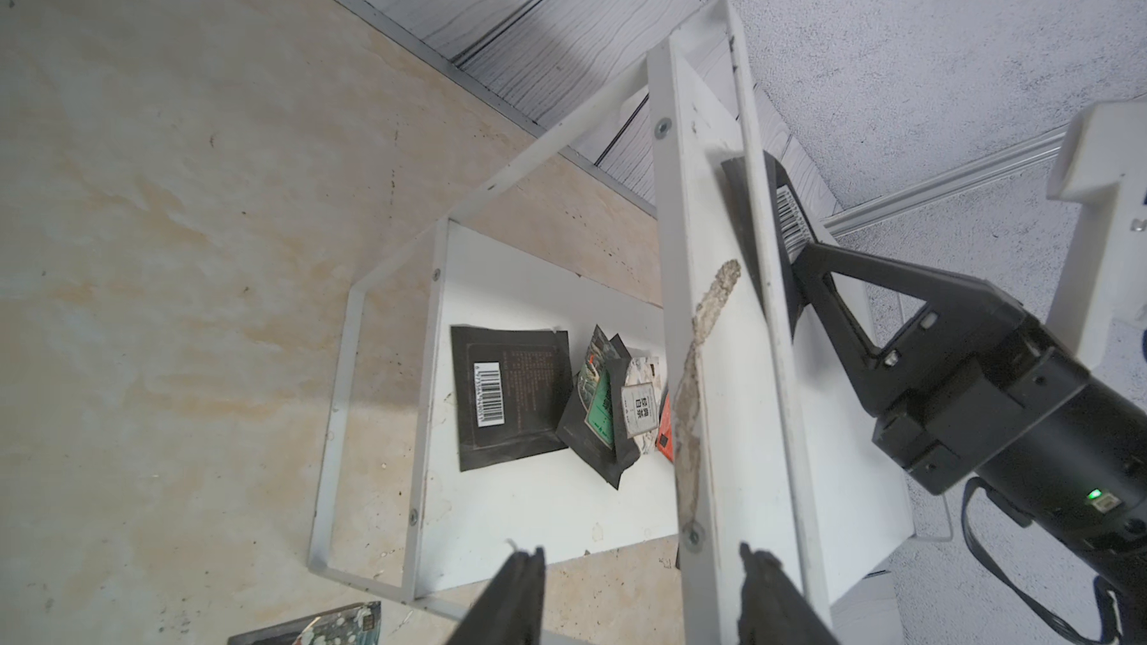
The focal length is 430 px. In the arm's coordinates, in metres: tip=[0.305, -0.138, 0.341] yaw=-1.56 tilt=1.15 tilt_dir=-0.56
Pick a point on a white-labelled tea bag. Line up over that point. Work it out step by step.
White-labelled tea bag: pixel (639, 404)
Spot straight below the gripper: (252, 535)
Offset right in the image ≈ 0.191 m
Offset up in the image ≈ 0.089 m
Image right, in the arm's axes = (cos(yaw), sin(yaw)) = (cos(-1.56), sin(-1.56)) = (0.011, -1.000)
Image up, in the arm's axes = (-sin(yaw), cos(yaw)) = (1.000, 0.011)
Move = offset right * image right + offset up * image up = 0.191 * (0.011, -1.000) + 0.089 * (1.000, 0.011) = (0.091, -0.190) m
Goal = tip + move = (0.305, -0.138) + (0.091, -0.190) = (0.396, -0.328) m
Length of the move = sqrt(0.091^2 + (-0.190)^2) = 0.211 m
Already lined up (within 0.02 m)? 0.211 >= 0.02, so no
